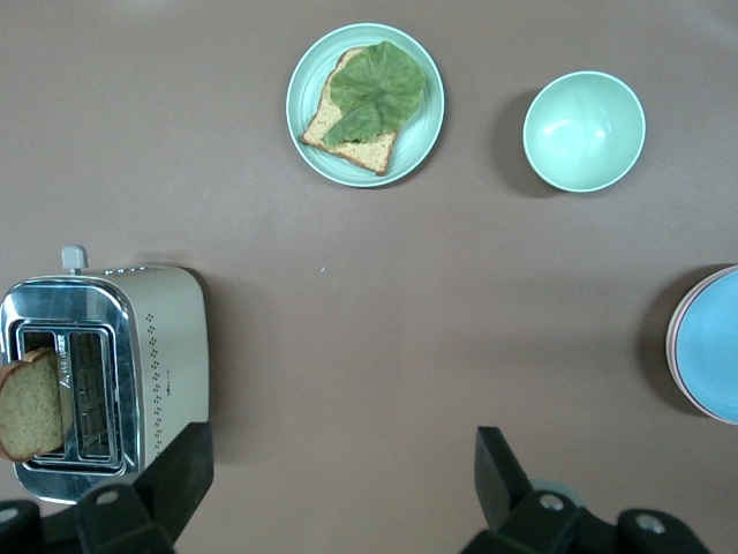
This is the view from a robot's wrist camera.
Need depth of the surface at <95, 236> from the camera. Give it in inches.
24.9 inches
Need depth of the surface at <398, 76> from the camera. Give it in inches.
21.4 inches
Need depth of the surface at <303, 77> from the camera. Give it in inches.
22.5 inches
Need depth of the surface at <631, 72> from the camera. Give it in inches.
21.5 inches
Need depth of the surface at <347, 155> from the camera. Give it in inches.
22.3 inches
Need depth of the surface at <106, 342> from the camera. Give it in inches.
18.0 inches
